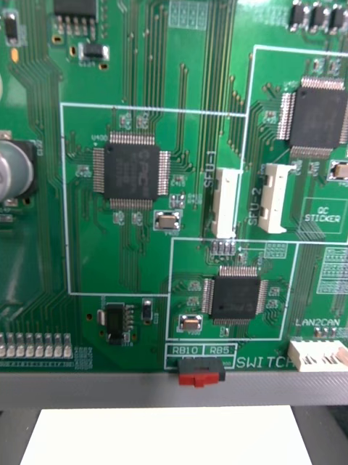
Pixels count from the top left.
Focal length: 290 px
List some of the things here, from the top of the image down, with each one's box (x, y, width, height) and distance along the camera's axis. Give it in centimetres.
1. green circuit board: [0, 0, 348, 372]; 5.3 cm
2. gray plastic bar: [0, 372, 348, 38]; 6.5 cm

